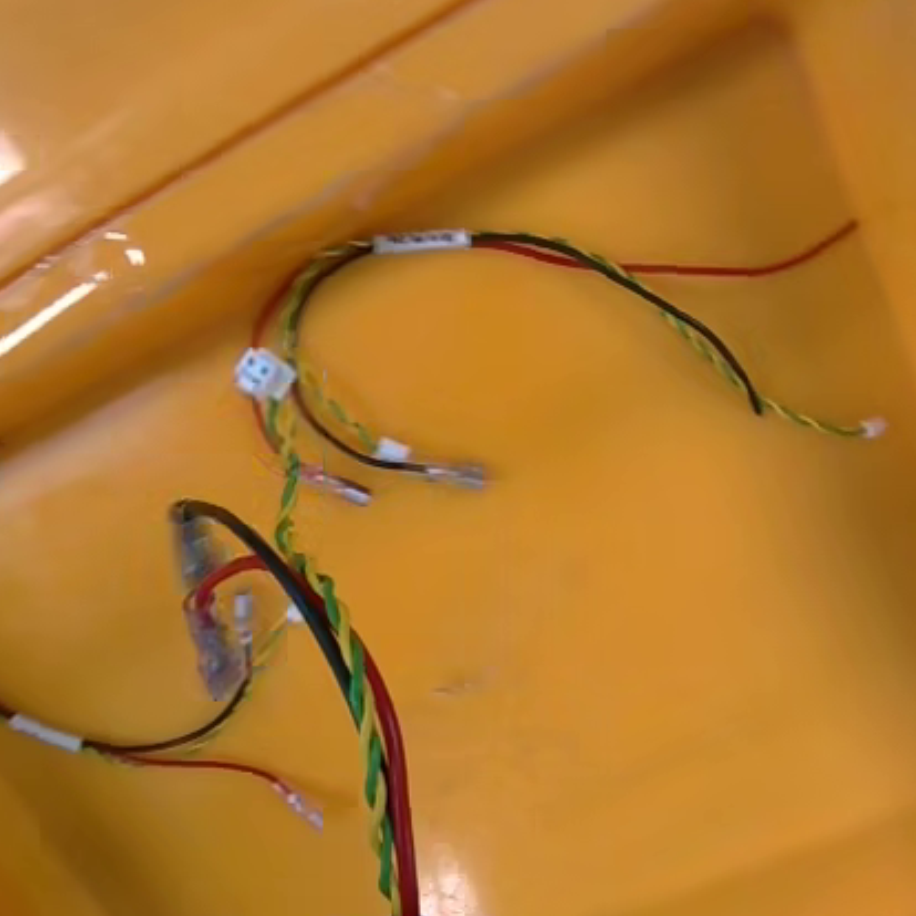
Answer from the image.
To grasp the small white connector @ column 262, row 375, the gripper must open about 1.5 centimeters.
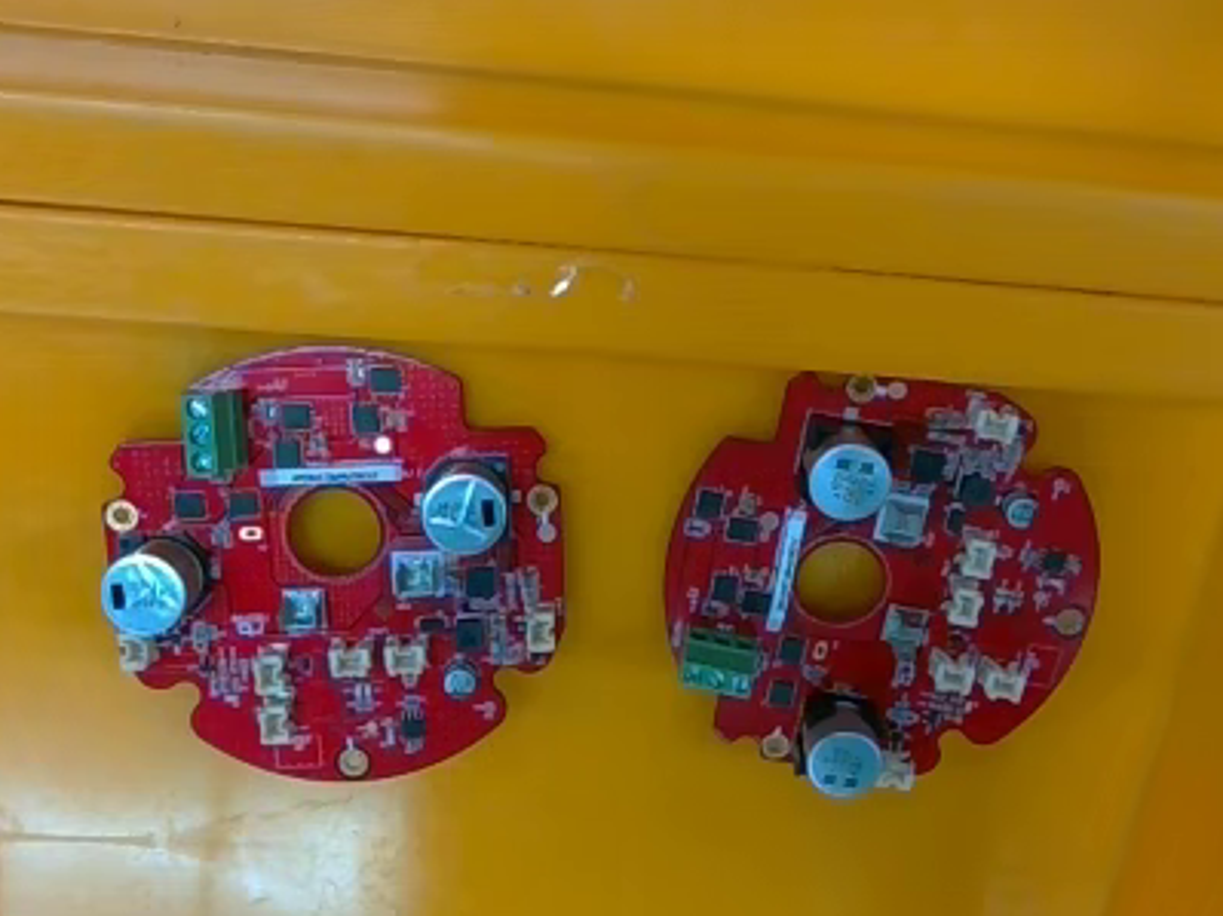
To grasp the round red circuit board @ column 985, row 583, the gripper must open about 9.0 centimeters.
